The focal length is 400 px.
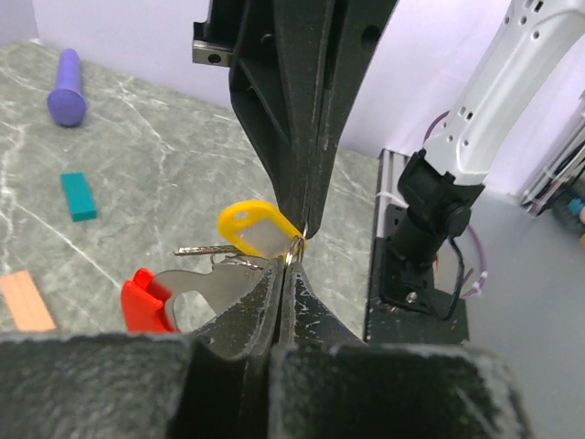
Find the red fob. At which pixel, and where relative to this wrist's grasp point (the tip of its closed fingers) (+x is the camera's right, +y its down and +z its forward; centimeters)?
(140, 304), offset (-6.8, 2.0, 3.2)

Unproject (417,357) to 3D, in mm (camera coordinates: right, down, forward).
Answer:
(11, 12, 33)

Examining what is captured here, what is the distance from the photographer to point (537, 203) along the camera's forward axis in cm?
71.8

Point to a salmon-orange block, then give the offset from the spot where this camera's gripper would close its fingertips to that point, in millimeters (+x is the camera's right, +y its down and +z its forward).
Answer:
(25, 301), offset (-232, 53, 200)

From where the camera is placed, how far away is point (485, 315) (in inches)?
19.24

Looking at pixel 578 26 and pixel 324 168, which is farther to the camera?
pixel 578 26

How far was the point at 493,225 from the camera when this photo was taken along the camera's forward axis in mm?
657

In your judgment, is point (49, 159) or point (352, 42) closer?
point (352, 42)

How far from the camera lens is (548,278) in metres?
0.585

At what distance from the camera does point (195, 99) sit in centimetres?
73.8

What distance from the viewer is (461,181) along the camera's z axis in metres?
0.416

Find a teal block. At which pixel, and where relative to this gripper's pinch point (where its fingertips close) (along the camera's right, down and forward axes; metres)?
(78, 196), offset (-0.246, -0.045, 0.312)

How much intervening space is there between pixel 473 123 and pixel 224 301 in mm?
337

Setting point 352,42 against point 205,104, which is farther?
point 205,104

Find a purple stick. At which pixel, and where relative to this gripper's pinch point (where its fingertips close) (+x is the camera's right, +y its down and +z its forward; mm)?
(66, 86), offset (-325, -211, 428)

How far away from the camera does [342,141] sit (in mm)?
782

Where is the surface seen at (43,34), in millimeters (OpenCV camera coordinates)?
(-484, -360, 775)

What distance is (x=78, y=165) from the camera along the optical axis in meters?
0.521

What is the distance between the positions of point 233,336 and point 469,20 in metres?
0.691

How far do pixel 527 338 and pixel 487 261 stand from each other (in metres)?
0.131

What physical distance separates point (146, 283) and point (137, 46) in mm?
705
